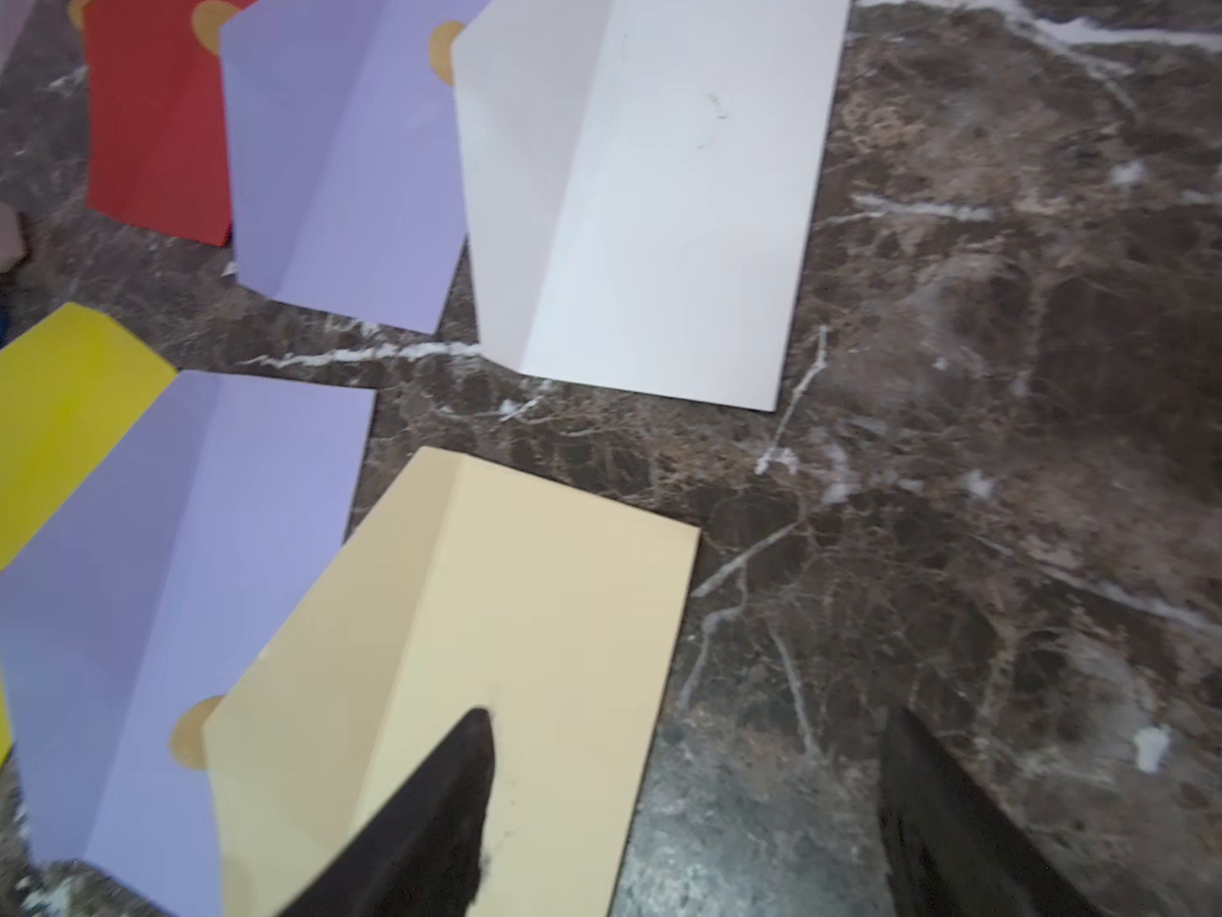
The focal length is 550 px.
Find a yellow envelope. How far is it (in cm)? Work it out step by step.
Location: (500, 595)
Edges: (255, 663), (645, 759)
Size in the image = sqrt((645 - 255)^2 + (759 - 663)^2) = 402 px
Real size: about 15.0 cm
Distance = focal length * real size / size in the image = 550 * 15.0 / 402 = 20.5 cm
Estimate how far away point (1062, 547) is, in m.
0.164
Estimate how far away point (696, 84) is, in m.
0.235
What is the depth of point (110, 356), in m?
0.325
